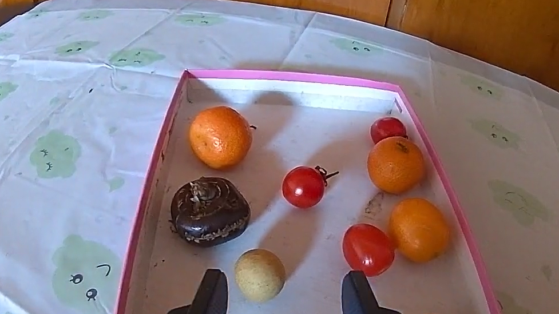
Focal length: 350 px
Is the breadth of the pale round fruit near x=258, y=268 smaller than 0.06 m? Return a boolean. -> true
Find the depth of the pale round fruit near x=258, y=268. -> about 166 mm
